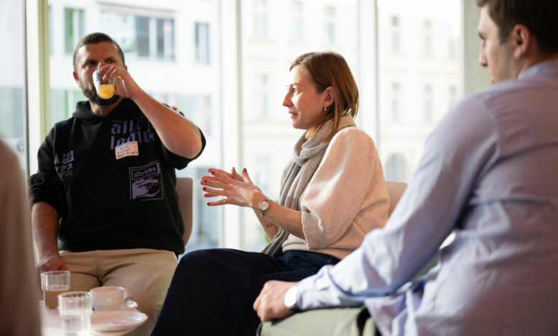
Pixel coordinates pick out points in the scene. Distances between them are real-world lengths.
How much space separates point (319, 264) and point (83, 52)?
1513 mm

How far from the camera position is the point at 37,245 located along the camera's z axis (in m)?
2.37

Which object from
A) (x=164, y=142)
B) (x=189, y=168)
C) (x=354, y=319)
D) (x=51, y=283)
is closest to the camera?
(x=354, y=319)

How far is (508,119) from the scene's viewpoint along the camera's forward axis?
1.03 m

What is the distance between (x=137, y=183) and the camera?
2410 millimetres

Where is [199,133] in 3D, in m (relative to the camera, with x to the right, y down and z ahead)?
(-0.36, -0.15, 2.44)

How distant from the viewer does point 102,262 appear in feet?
7.74

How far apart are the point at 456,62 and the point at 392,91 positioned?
714 mm

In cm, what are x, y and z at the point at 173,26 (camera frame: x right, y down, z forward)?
(-82, -110, 423)

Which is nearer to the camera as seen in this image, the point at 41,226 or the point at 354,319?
the point at 354,319

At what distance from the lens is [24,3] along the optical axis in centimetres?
338

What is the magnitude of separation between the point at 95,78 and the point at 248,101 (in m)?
2.15

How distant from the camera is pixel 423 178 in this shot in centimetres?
110

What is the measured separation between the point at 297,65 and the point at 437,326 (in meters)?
1.35

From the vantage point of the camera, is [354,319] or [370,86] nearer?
[354,319]

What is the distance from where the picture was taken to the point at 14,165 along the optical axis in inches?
27.3

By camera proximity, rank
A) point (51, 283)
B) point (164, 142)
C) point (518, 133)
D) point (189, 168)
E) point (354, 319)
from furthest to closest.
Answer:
point (189, 168), point (164, 142), point (51, 283), point (354, 319), point (518, 133)

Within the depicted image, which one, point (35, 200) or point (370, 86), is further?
point (370, 86)

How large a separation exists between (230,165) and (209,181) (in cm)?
219

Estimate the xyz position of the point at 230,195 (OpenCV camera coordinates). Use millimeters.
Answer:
(-180, 101, 2014)

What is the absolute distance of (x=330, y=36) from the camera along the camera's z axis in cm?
480

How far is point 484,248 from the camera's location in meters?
1.05

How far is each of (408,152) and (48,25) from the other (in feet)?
10.8
